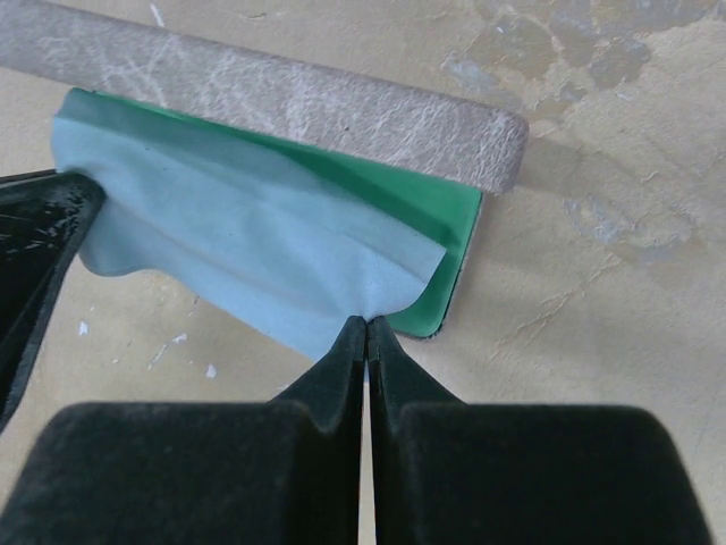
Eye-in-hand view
[request] is the spot at x=127, y=219 nearer to camera compared to the spot at x=51, y=392
[reply] yes
[request] is the spot at x=23, y=84 nearer to camera compared to the spot at x=106, y=167
[reply] no
[request] is the spot at x=70, y=199 nearer to camera compared to the spot at x=661, y=313
[reply] yes
[request] Tell me if the spot at x=275, y=164 is nearer to the camera than 80mm.
[reply] no
[request] How far is the spot at x=661, y=313 to the spot at x=127, y=219, in millimeters? No need to be exact. Use a full sentence.
[reply] The Euclidean distance from the spot at x=661, y=313 to the spot at x=127, y=219 measures 200mm.
